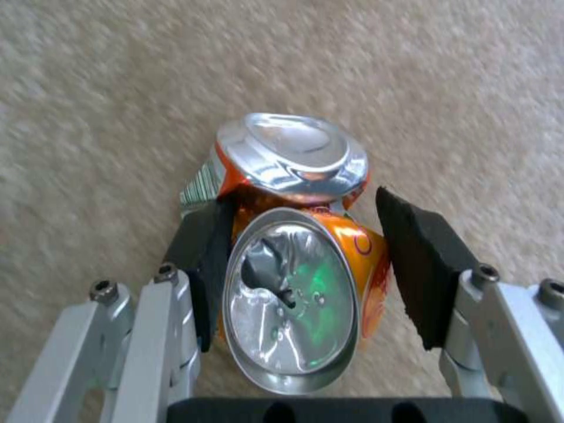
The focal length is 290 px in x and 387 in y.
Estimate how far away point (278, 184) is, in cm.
11.4
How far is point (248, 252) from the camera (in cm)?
11.2
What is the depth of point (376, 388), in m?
0.133
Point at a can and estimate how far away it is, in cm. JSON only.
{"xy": [292, 312], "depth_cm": 11.2}
